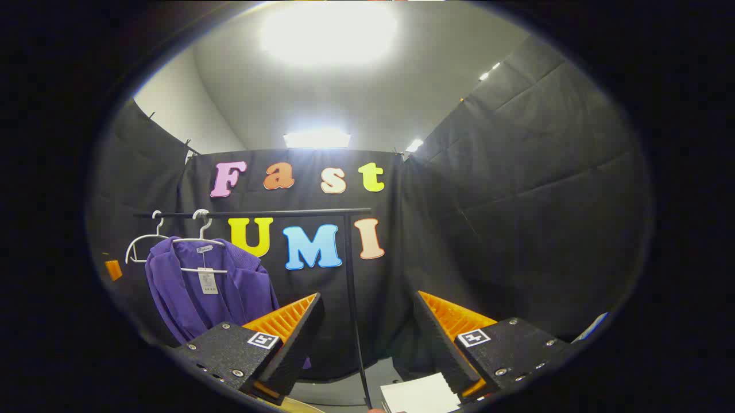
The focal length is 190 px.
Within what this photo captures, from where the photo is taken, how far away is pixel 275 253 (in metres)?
1.026

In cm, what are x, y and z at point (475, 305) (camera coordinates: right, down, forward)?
(50.9, 51.1, 65.9)

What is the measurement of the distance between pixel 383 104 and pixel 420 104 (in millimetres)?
509

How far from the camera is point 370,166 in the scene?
1.436m

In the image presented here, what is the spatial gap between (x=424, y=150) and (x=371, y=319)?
1.383 metres

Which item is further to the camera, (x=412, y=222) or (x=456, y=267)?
(x=412, y=222)

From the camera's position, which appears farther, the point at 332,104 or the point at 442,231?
the point at 332,104

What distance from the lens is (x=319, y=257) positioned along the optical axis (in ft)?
3.602

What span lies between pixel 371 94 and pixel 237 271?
8.101 feet

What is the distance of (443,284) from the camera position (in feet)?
2.937

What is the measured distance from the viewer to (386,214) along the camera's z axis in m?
1.317

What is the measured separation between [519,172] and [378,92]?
2.146 meters

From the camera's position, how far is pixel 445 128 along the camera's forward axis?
87.0 cm

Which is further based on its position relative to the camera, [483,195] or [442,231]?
[442,231]

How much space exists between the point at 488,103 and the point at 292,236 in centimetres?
133.2

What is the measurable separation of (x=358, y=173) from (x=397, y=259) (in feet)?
2.552

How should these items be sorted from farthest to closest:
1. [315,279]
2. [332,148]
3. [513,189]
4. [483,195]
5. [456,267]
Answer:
[332,148] → [315,279] → [456,267] → [483,195] → [513,189]

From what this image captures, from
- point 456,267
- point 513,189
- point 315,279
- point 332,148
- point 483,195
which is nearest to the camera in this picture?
point 513,189

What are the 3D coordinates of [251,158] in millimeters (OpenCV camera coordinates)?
(-913, -465, 1168)

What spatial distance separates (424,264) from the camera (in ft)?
3.485

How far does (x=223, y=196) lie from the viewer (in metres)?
1.038

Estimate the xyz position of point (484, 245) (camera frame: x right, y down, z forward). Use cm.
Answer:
(49.4, 16.8, 66.3)

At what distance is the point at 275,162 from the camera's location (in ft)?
3.990
